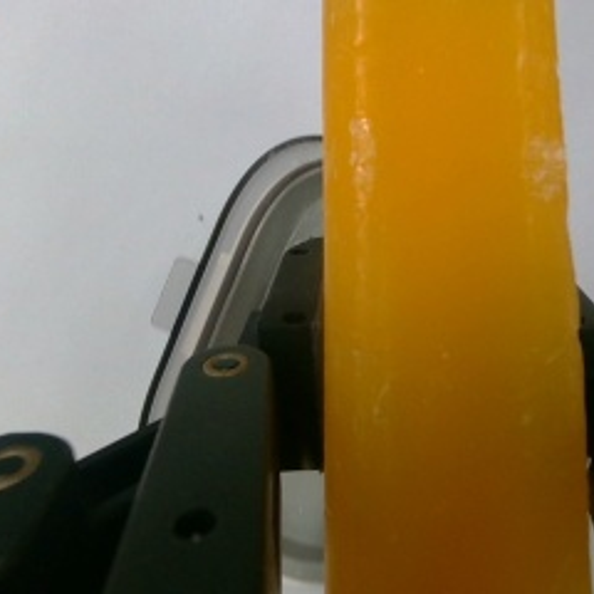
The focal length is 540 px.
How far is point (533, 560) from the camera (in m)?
0.07
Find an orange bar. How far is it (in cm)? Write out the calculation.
Position in the image: (459, 456)
Endpoints: (327, 298), (575, 294)
Apparent size = sqrt((575 - 327)**2 + (298 - 294)**2) = 248 px
Real size ~ 3.4 cm
Depth = focal length * real size / apparent size = 540 * 3.4 / 248 = 7.4 cm
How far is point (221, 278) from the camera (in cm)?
17.3
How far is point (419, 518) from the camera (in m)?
0.07
